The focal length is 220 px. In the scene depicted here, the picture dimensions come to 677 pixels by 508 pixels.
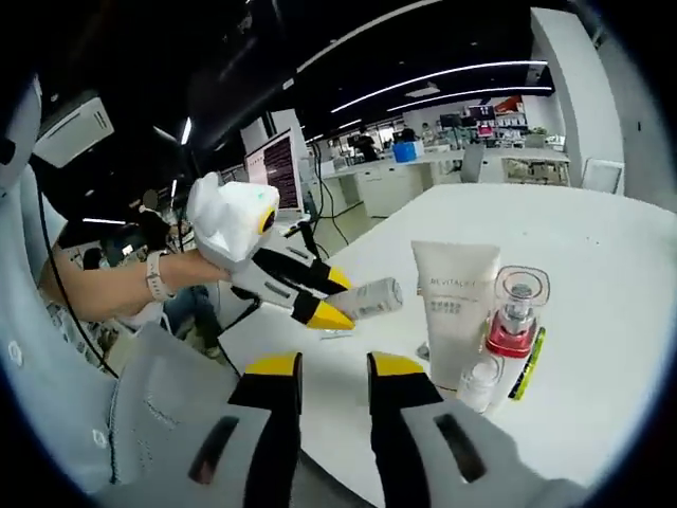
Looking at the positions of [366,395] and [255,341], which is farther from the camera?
[255,341]

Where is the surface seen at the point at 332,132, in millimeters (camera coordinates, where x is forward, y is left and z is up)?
(4847, 80, 2931)

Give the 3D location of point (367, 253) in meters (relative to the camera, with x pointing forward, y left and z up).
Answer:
(0.583, -0.083, 0.001)

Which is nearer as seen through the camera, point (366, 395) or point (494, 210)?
point (366, 395)

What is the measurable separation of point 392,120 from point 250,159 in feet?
17.54

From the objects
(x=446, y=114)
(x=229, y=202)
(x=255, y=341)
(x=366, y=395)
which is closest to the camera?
(x=229, y=202)

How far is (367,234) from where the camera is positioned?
2.312 ft

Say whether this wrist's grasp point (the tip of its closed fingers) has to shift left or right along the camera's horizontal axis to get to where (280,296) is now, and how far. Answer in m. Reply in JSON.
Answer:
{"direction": "left", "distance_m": 0.063}

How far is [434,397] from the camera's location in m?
0.07

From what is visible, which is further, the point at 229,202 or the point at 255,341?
the point at 255,341

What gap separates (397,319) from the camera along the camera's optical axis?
336mm

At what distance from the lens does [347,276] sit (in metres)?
0.51

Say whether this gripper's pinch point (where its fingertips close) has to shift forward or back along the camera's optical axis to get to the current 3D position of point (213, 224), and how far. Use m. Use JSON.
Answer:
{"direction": "forward", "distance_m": 0.030}

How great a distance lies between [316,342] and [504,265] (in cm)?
37.9

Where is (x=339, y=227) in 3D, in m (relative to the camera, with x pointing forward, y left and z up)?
(3.317, -0.045, 0.399)

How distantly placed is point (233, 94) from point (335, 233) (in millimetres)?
2690

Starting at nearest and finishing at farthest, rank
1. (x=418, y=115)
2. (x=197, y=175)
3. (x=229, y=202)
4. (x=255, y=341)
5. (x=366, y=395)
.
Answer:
1. (x=229, y=202)
2. (x=366, y=395)
3. (x=255, y=341)
4. (x=197, y=175)
5. (x=418, y=115)

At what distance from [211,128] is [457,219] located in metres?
0.85

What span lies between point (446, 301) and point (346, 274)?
380mm

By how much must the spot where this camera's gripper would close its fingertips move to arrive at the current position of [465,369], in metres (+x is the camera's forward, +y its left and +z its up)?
(-0.016, -0.072, -0.019)

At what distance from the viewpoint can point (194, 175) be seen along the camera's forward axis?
130.3 centimetres

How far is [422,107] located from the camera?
445.6cm

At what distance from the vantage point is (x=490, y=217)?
541 millimetres

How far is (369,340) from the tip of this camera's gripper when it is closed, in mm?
205

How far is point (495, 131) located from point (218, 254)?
217.27 inches

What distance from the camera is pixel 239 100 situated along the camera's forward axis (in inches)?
16.78

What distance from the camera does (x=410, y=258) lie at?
48.9 centimetres
